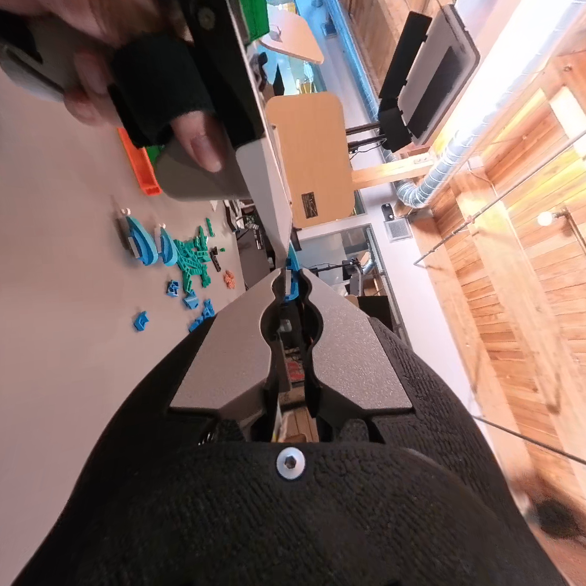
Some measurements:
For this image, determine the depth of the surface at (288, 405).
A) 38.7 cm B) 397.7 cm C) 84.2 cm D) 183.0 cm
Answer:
B
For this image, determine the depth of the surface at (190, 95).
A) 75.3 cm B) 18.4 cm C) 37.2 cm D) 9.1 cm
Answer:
D
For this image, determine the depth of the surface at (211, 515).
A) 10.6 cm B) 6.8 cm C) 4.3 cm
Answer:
C
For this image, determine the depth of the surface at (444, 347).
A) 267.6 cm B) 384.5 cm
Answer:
B
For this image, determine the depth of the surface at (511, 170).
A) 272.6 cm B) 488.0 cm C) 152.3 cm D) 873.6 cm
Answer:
A
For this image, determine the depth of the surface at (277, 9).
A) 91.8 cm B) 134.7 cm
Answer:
A
